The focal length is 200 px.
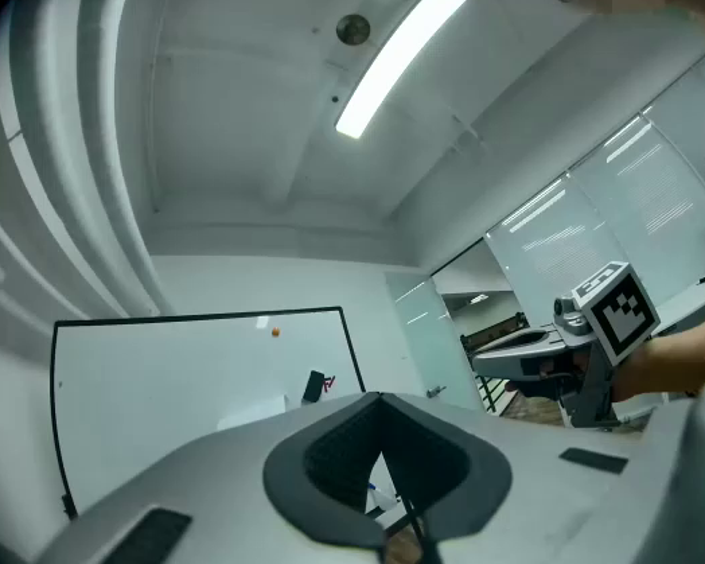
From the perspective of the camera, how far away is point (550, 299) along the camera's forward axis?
145.7 cm

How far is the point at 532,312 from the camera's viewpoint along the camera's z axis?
1604 millimetres

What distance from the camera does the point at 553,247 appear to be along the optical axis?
56.67 inches

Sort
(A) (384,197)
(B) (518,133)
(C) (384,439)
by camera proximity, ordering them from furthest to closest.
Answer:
(A) (384,197) > (B) (518,133) > (C) (384,439)

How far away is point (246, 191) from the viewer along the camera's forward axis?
2.016 m

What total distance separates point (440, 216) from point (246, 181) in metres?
2.340

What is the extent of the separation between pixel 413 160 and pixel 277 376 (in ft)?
8.689

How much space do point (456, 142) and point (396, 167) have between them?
2.929 ft

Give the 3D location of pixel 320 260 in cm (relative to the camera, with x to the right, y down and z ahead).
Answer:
(-31.8, -21.7, 204.4)

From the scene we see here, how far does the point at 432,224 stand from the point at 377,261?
0.946 metres

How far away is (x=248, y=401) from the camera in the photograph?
60.2 cm

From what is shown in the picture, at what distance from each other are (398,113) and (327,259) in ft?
5.599

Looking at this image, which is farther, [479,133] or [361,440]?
[479,133]

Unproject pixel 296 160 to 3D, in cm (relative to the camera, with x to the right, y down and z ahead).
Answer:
(-54.2, -113.1, 176.0)

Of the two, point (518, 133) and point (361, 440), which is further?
point (518, 133)

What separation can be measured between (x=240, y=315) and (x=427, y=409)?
0.809 metres

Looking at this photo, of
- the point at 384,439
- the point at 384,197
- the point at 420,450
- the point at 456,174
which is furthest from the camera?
the point at 384,197

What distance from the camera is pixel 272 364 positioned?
70.8 centimetres

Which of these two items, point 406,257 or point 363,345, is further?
point 406,257

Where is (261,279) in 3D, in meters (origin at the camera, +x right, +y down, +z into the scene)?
(-0.753, -0.027, 1.644)

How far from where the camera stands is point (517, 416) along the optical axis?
6.536 feet

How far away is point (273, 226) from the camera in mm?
2089

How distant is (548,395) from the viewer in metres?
0.151
